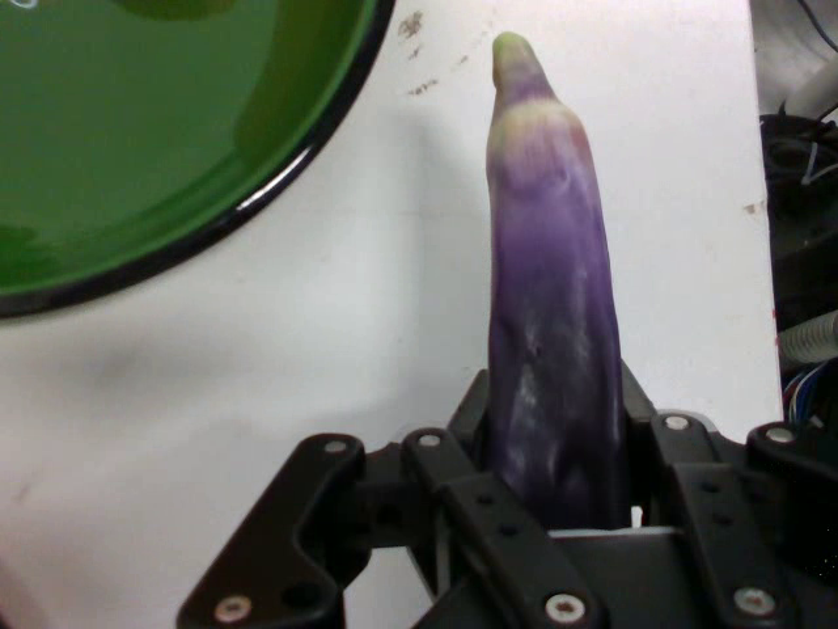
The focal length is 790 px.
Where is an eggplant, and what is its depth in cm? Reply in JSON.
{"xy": [557, 426], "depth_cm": 15.6}
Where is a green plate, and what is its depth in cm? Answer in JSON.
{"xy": [159, 118], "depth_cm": 21.7}
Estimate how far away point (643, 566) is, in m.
0.110
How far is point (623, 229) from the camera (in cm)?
22.5
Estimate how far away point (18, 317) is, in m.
0.208
